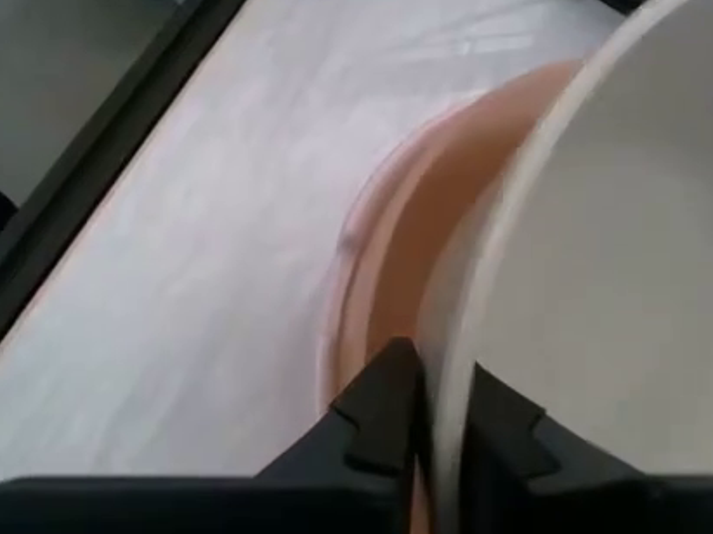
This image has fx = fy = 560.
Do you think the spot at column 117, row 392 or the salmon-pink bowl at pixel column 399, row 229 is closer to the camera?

The salmon-pink bowl at pixel column 399, row 229

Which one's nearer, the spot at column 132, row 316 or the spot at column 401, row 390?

The spot at column 401, row 390

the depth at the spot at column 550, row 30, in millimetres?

312 millimeters

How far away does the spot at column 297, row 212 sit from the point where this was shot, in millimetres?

220 millimeters

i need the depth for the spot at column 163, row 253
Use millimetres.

198 millimeters

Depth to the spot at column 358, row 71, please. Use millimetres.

257 millimeters

